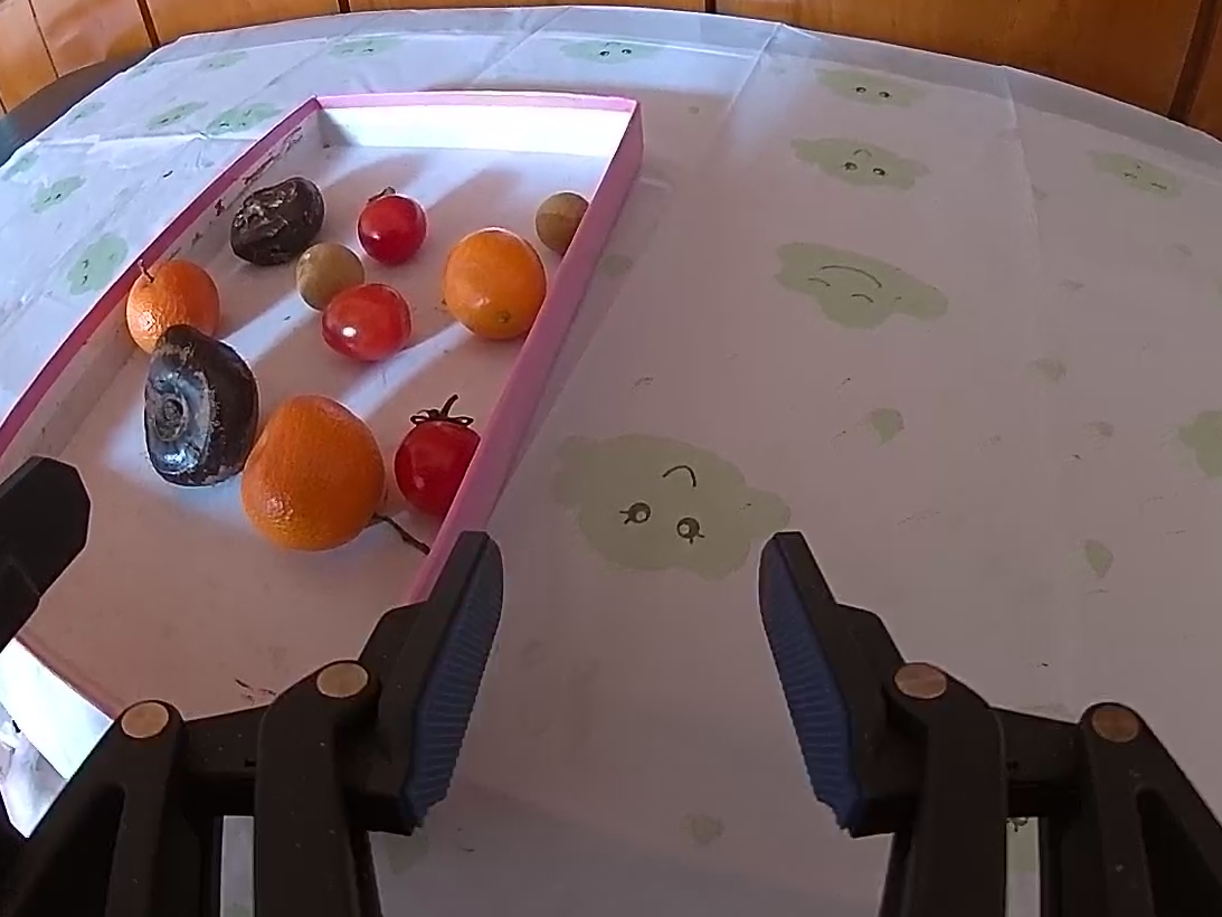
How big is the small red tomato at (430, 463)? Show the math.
Real size ≈ 2.7 cm
Edge pixels: (412, 505), (452, 415)
Apparent size = √((452 - 412)² + (505 - 415)²) = 98 px
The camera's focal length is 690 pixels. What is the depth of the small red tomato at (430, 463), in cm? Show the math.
Depth = focal length × real size / apparent size = 690 × 2.7 / 98 = 19.0 cm
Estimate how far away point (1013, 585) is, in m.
0.17
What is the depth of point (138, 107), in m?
0.48
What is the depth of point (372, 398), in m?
0.22
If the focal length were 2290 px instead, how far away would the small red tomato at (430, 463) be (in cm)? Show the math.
Depth = focal length × real size / apparent size = 2290 × 2.7 / 98 = 63.1 cm
